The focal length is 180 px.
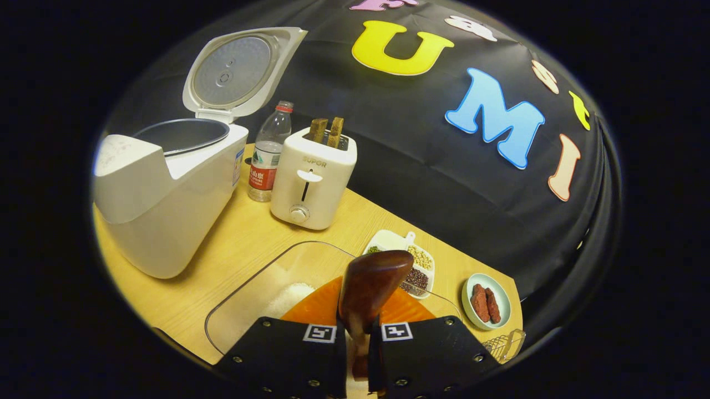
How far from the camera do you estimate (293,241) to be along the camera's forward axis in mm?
272

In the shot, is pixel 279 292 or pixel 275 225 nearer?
pixel 279 292

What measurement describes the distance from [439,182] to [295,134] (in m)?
0.447

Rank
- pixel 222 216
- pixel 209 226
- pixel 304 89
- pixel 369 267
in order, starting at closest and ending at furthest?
1. pixel 369 267
2. pixel 209 226
3. pixel 222 216
4. pixel 304 89

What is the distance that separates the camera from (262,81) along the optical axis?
0.614 ft

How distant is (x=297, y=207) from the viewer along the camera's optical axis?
0.268 metres

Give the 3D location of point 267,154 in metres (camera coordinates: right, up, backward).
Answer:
(-0.145, 0.090, -0.258)

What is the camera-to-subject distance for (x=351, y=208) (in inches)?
17.25

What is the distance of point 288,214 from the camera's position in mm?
279

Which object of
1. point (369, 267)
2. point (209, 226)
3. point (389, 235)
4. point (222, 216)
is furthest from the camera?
point (389, 235)

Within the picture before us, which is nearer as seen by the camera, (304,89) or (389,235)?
(389,235)

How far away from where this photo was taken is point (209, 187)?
164 mm

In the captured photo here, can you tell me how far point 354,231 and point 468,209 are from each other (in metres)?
0.410

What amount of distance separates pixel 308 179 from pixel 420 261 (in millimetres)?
286

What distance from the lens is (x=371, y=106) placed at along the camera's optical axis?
48.0 centimetres

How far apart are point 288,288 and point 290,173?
7.19 inches

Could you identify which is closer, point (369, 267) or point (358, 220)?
point (369, 267)

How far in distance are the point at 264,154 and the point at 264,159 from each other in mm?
11

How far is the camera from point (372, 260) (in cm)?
7.3

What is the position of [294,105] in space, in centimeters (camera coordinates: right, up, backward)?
(-22.0, 39.5, -51.8)

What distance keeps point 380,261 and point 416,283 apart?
0.272 metres

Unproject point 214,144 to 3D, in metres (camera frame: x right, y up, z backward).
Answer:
(-0.172, 0.081, -0.154)

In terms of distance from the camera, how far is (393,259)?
7.2 cm
